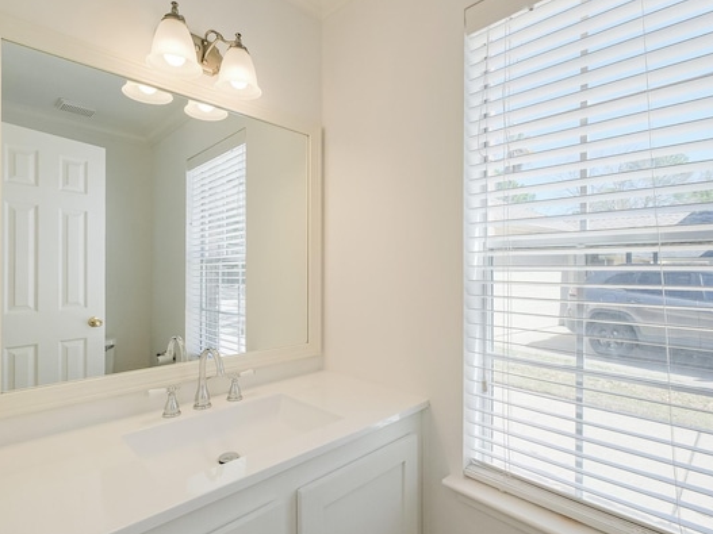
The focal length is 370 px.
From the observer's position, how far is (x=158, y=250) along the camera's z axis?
124 centimetres

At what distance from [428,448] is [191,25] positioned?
5.56 feet

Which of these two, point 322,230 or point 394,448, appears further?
point 322,230

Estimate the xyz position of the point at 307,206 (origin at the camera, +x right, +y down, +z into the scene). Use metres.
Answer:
(-0.22, -0.27, 1.66)

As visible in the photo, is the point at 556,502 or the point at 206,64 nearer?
the point at 556,502

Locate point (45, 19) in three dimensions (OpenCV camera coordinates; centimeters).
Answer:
(-85, -68, 102)

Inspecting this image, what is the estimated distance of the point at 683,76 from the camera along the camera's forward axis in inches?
33.2

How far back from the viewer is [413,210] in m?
1.35

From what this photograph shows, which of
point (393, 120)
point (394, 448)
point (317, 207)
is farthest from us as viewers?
point (317, 207)

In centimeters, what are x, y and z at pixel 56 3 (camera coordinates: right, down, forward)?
(-83, -73, 103)

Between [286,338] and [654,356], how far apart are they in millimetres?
1228

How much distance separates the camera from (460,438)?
1212mm

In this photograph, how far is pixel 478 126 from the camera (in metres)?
1.20

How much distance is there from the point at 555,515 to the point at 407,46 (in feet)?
5.16

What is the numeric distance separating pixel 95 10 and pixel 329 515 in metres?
1.59

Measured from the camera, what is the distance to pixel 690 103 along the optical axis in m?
0.83

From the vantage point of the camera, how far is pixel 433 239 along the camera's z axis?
4.24 feet

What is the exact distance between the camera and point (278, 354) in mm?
1524

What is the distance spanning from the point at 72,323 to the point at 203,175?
636 mm

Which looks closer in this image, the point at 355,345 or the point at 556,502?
the point at 556,502

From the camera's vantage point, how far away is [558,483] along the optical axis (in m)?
1.03

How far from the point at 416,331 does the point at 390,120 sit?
2.64 ft

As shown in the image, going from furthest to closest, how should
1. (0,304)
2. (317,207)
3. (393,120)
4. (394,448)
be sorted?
(317,207), (393,120), (394,448), (0,304)
